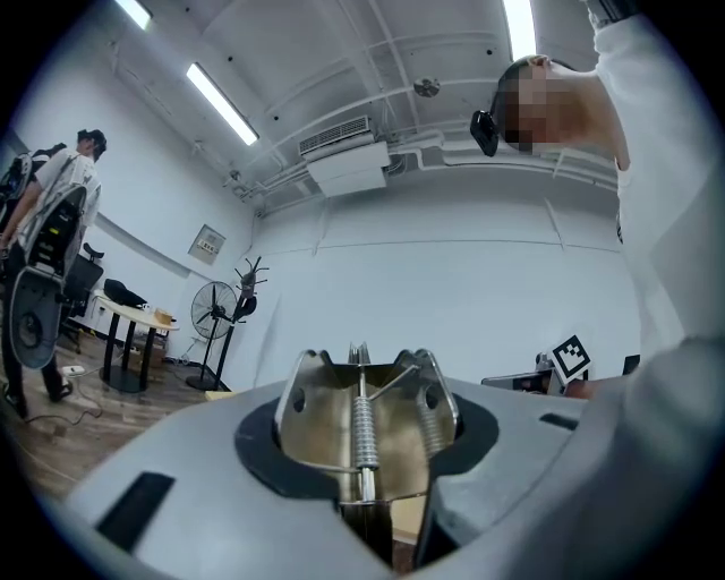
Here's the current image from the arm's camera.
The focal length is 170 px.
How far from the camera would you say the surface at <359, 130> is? Around 1.327 m
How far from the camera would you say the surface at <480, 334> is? Around 1.084 m
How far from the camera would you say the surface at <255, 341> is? Around 1.903 m
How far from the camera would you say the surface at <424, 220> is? Around 1.685 m
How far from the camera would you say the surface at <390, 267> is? Around 1.603 m
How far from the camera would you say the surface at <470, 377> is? Around 0.995 m
